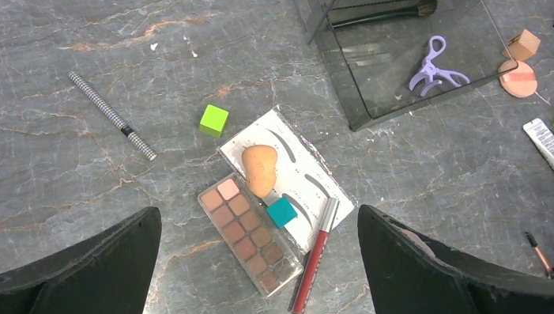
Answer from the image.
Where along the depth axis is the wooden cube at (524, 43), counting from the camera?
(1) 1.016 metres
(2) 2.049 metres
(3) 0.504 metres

3

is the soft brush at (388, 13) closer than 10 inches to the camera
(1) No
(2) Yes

1

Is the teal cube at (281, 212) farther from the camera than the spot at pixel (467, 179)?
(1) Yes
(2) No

2

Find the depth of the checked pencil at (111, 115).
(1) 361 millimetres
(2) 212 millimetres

1

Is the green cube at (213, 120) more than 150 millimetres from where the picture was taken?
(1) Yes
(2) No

1

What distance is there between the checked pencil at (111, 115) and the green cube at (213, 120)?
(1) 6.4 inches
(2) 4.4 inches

2

